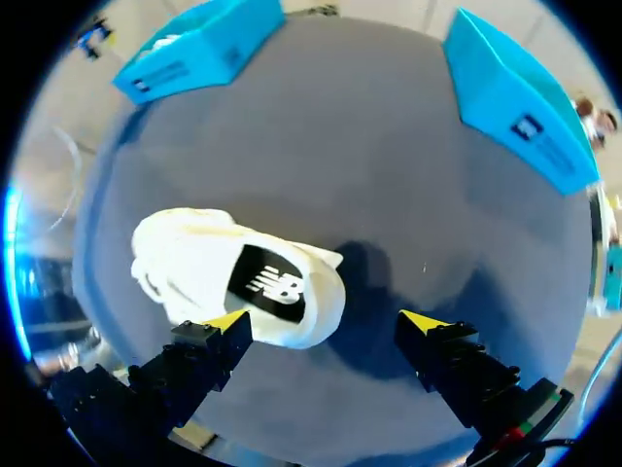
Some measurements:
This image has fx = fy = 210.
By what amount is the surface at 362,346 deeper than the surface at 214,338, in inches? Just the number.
5.7
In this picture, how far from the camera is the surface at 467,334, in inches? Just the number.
2.6
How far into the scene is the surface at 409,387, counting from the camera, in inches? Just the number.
8.1
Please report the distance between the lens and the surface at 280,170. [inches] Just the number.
9.5
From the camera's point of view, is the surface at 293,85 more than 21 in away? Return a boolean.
False
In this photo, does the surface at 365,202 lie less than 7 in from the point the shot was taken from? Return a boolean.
False
